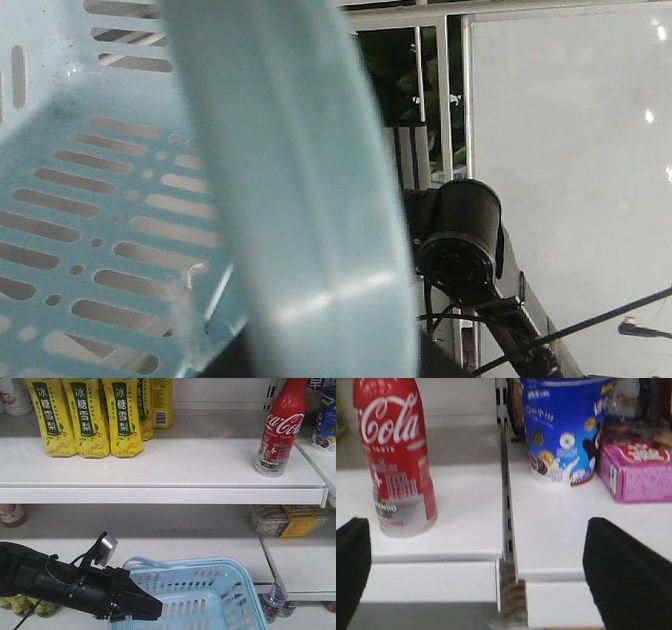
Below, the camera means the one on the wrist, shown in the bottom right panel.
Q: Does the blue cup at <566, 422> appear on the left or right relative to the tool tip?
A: right
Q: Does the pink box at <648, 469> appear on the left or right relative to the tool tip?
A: right
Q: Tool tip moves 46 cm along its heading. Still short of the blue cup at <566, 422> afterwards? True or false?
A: false
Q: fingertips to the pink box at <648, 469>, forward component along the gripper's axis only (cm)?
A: approx. 16.2 cm
